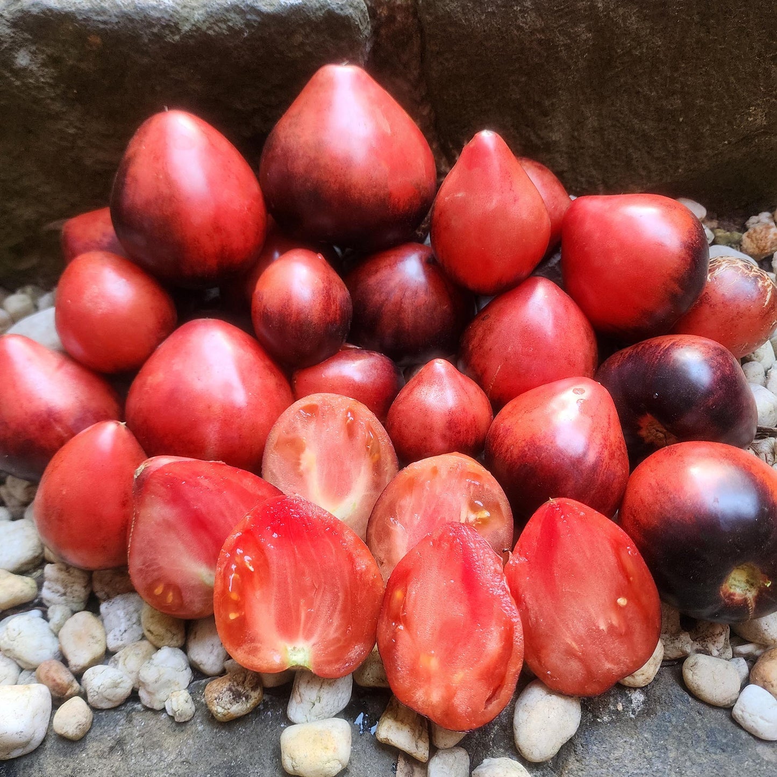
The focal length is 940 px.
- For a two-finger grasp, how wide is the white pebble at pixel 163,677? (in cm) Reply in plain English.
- In reality, the white pebble at pixel 163,677 is 1.9 cm wide.
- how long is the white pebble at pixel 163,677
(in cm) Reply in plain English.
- In the real world, the longest dimension of the white pebble at pixel 163,677 is about 2.7 cm.
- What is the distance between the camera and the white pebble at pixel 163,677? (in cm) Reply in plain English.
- Measured from the camera, the white pebble at pixel 163,677 is 38.7 cm away.
